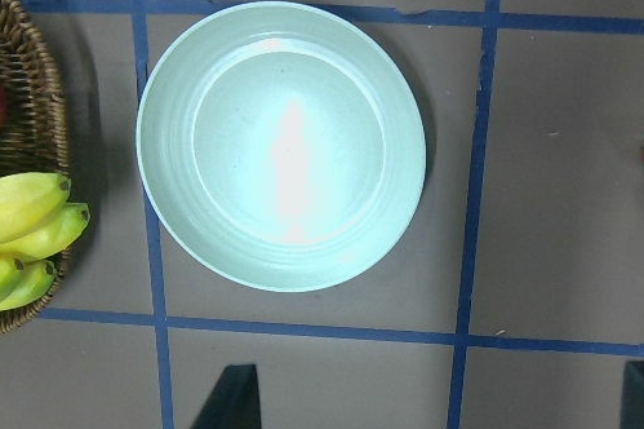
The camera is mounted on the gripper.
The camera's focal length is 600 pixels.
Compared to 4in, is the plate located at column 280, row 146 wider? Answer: yes
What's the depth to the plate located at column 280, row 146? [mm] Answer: Estimated at 430mm.
